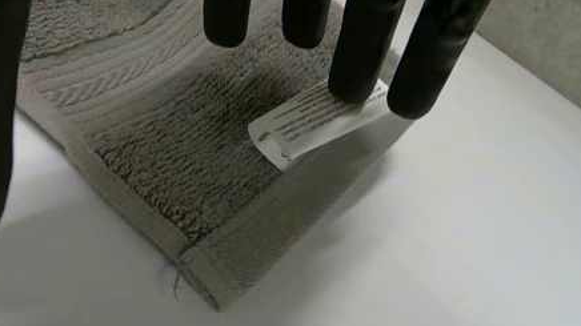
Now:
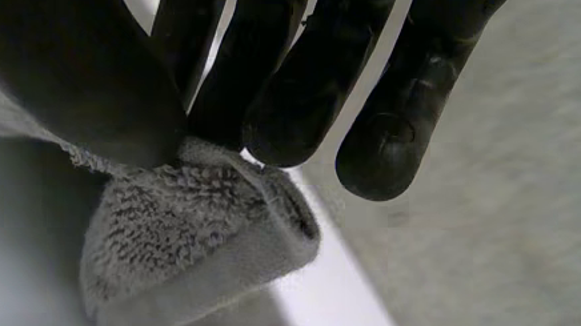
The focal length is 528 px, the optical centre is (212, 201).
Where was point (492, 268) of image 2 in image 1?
out of view
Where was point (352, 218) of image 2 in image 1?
[572, 72]
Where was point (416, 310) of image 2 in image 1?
out of view
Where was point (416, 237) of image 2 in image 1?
out of view
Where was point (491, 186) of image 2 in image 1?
out of view
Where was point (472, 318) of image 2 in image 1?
out of view
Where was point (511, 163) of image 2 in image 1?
out of view
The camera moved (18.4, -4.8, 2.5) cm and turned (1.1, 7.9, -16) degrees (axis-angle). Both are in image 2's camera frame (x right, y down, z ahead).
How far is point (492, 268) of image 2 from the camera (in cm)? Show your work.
Match in image 1: out of view, so can't triangulate
Depth: about 53.6 cm
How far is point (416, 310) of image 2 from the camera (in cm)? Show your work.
Match in image 1: out of view, so can't triangulate
Depth: about 58.4 cm
